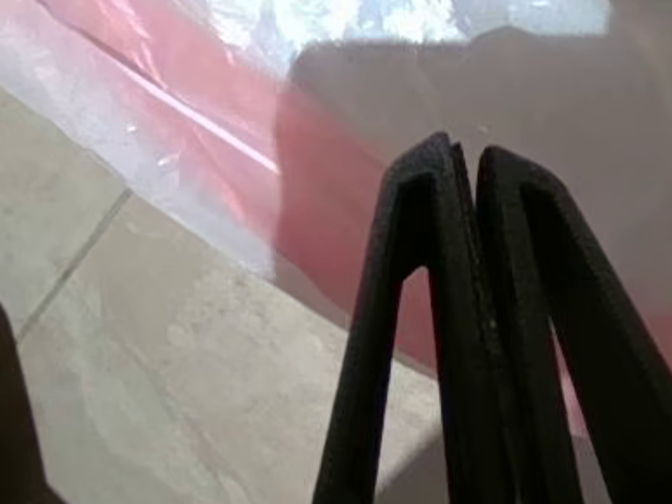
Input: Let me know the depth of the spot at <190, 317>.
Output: 55.6 centimeters
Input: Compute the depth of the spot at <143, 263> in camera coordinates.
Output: 55.2 centimeters
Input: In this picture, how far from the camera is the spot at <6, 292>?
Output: 58.6 centimeters
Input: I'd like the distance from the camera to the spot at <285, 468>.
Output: 57.4 centimeters
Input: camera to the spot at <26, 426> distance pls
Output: 62.1 centimeters
